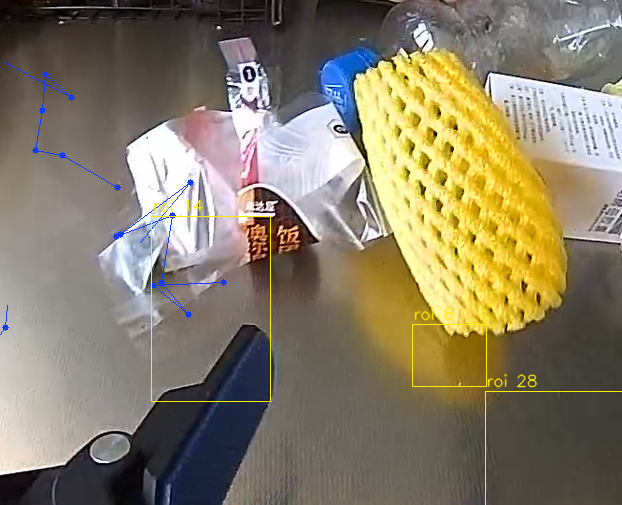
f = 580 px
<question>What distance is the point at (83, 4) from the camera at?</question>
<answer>11.3 inches</answer>
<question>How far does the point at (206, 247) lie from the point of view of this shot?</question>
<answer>7.5 inches</answer>
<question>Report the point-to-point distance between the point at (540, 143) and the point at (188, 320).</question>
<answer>5.3 inches</answer>
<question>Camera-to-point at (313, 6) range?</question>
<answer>11.7 inches</answer>
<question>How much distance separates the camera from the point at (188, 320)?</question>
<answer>7.7 inches</answer>
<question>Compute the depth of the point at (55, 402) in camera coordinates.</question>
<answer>6.9 inches</answer>
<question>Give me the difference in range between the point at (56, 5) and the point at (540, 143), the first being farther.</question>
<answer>3.9 inches</answer>
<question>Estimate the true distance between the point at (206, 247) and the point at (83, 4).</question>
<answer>7.6 inches</answer>
